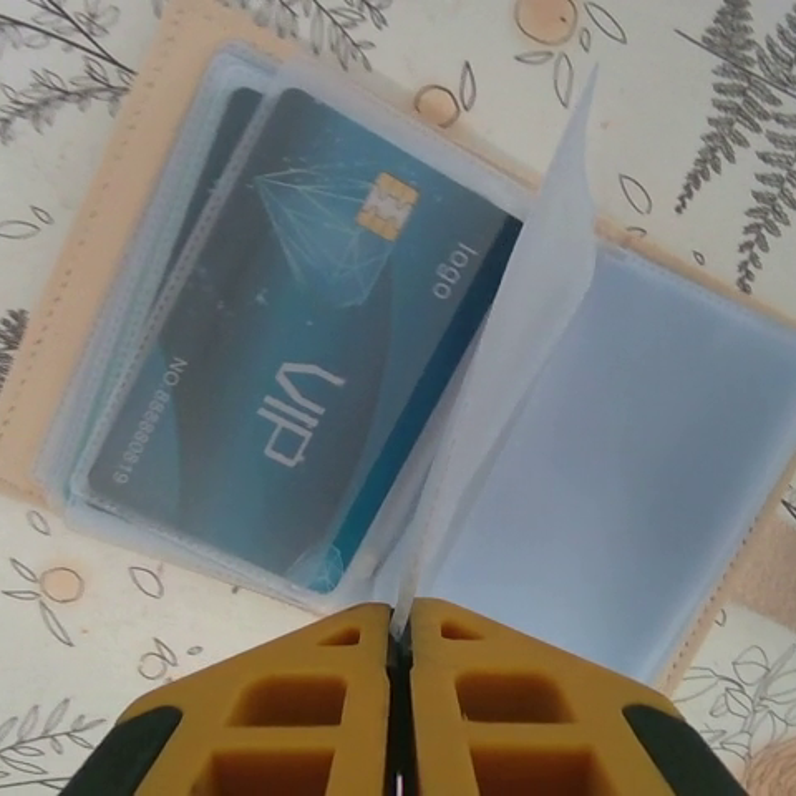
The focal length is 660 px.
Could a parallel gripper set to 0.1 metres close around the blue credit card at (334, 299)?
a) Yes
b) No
a
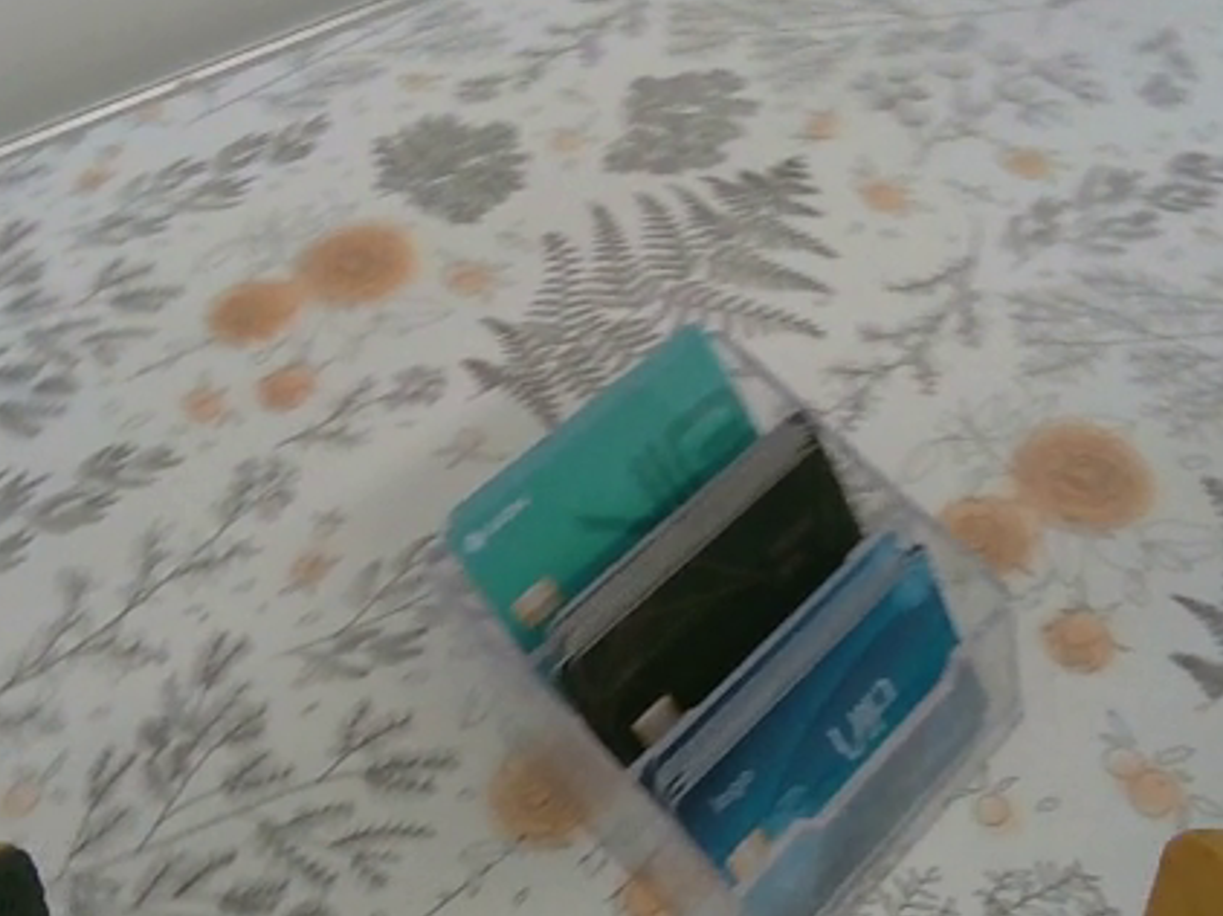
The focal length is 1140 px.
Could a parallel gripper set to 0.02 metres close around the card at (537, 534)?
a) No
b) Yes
a
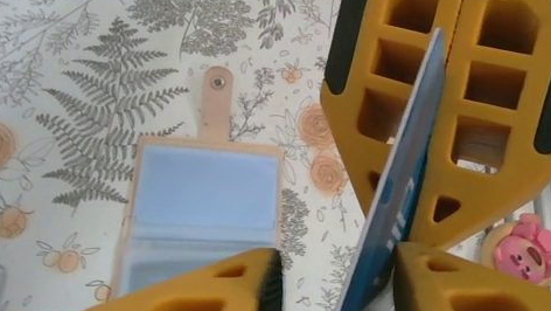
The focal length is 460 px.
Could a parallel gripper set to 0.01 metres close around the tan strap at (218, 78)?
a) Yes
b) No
b
